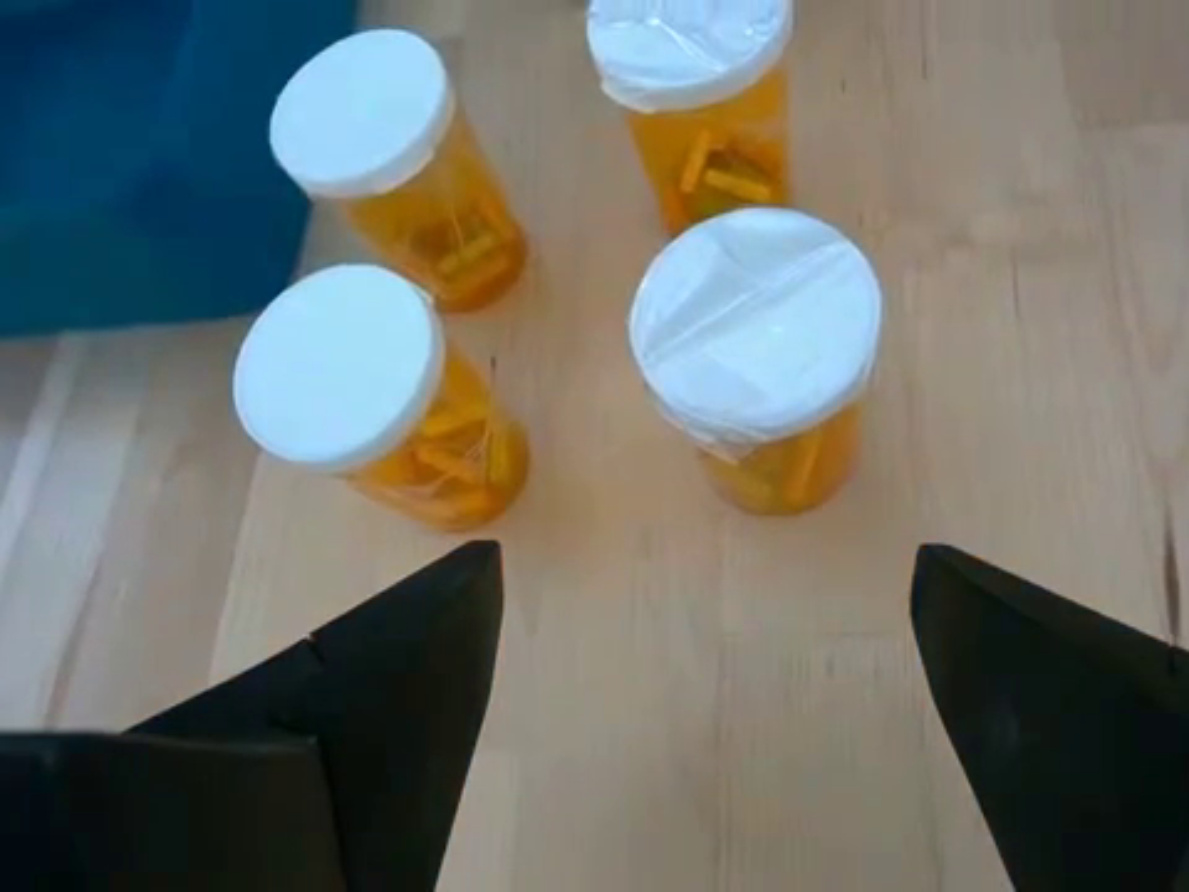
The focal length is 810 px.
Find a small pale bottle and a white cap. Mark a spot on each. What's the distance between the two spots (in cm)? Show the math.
Small pale bottle: at (362, 400), depth ≈ 15.9 cm
White cap: at (340, 355), depth ≈ 16.4 cm
Offset in the image plane ≈ 1.1 cm
Depth offset = 16.4 − 15.9 = 0.5 cm
Distance = √(offset in the image plane² + depth offset²) = √(1.1² + 0.5²) = 1.2 cm
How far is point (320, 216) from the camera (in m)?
0.273
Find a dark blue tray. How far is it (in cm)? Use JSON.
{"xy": [159, 206], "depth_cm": 20.9}
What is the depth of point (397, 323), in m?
0.164
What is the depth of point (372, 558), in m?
0.221
